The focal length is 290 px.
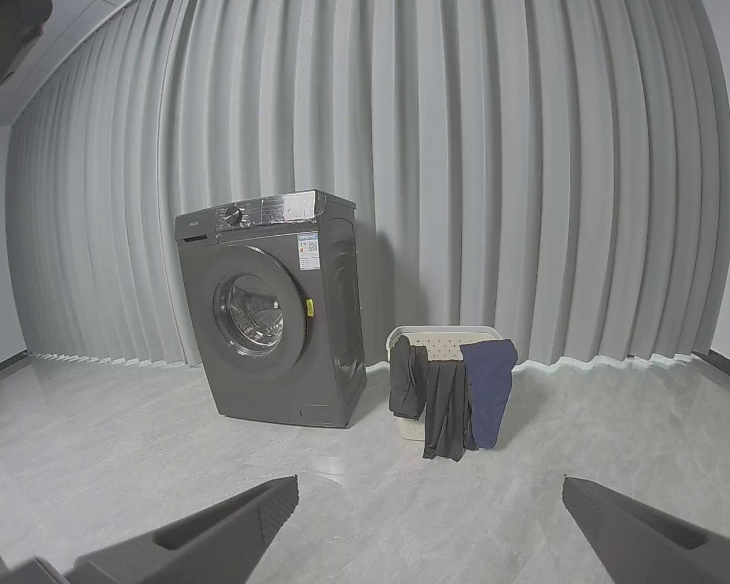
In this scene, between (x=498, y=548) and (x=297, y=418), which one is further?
(x=297, y=418)

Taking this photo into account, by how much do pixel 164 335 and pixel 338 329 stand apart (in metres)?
1.462

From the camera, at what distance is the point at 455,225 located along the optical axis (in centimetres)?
129.2

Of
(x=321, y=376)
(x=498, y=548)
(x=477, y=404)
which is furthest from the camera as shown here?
(x=321, y=376)

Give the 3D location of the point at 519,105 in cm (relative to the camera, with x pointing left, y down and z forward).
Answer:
(-66.9, -90.8, 111.9)

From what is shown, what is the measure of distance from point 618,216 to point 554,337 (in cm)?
73.4

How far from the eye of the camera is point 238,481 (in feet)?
2.578

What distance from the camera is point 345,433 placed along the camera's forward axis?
3.259 ft

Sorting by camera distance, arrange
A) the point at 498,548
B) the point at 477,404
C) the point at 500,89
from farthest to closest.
1. the point at 500,89
2. the point at 477,404
3. the point at 498,548

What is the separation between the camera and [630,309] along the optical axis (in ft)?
3.683

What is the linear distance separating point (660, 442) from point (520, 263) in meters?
0.978

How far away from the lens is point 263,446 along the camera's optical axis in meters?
0.957

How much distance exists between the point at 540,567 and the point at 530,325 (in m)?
1.151

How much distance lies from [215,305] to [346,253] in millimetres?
517

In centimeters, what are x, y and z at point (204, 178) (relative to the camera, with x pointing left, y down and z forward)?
(88.8, -63.4, 149.2)

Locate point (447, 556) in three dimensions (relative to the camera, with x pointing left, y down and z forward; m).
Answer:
(-0.162, 0.599, 0.466)

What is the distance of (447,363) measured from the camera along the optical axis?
0.800 metres

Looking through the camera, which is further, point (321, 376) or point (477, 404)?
point (321, 376)

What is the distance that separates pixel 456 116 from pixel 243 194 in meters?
1.102

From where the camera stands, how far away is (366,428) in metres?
1.015

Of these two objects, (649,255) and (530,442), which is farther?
(649,255)

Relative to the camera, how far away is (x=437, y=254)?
1.337m

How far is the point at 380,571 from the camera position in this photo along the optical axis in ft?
1.503
